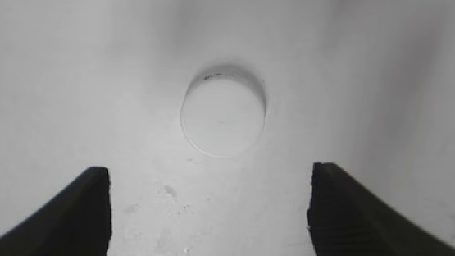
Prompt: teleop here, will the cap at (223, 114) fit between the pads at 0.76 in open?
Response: Nope.

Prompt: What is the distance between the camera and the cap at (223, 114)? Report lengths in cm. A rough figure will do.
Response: 20 cm.

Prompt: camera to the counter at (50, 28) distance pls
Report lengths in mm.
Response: 190 mm.

